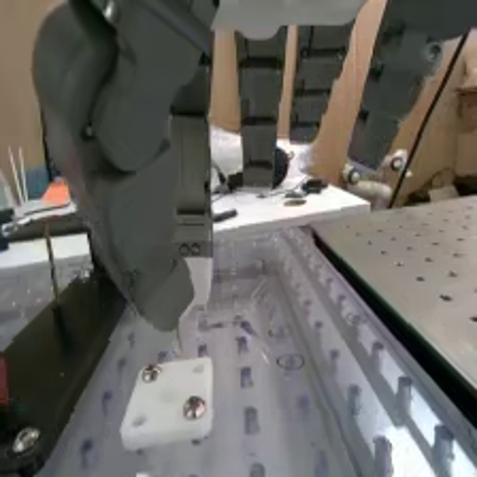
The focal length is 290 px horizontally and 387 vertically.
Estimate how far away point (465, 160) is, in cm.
252.4
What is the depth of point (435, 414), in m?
0.121
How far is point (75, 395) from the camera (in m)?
0.152
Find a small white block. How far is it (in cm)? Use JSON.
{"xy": [171, 403], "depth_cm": 13.4}
